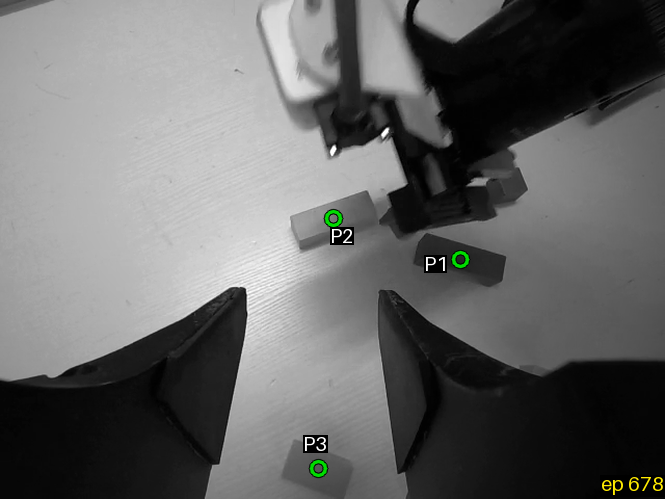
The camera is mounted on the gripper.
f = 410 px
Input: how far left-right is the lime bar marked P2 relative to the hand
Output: Right: 12 mm
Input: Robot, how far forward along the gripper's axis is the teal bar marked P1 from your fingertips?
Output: About 142 mm
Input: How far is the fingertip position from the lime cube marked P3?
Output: About 218 mm
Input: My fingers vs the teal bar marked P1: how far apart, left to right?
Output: Right: 124 mm
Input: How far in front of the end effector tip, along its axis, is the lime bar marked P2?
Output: About 172 mm
